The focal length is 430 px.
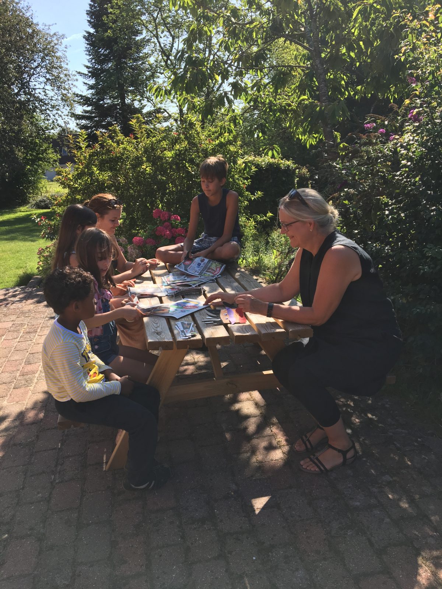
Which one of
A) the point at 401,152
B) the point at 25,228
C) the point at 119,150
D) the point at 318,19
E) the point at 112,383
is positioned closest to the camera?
the point at 112,383

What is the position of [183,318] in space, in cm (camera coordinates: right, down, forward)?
(-23, 15, 272)

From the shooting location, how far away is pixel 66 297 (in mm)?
2170

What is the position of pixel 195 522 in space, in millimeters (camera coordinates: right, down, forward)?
(-135, 1224, 2303)

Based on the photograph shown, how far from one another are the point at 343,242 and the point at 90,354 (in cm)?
162

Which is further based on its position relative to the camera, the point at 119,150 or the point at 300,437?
the point at 119,150

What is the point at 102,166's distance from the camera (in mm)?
7152

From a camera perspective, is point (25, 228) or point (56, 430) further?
point (25, 228)

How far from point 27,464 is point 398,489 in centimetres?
232

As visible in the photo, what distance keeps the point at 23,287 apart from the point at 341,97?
5.65 meters

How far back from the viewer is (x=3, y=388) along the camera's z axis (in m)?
3.76

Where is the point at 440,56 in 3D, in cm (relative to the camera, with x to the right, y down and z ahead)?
(204, -221, 400)

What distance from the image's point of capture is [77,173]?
23.0 feet

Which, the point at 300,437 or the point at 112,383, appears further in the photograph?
the point at 300,437

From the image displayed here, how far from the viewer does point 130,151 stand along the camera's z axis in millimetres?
7082

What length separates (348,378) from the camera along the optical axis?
255cm

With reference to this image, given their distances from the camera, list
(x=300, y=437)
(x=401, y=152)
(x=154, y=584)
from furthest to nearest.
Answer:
(x=401, y=152), (x=300, y=437), (x=154, y=584)

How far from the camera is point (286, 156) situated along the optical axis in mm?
16375

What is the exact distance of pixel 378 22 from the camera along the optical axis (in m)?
4.86

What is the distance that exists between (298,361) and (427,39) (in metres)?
3.79

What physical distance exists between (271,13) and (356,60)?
1252 mm

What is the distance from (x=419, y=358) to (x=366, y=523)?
4.69 feet

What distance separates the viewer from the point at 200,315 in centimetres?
275
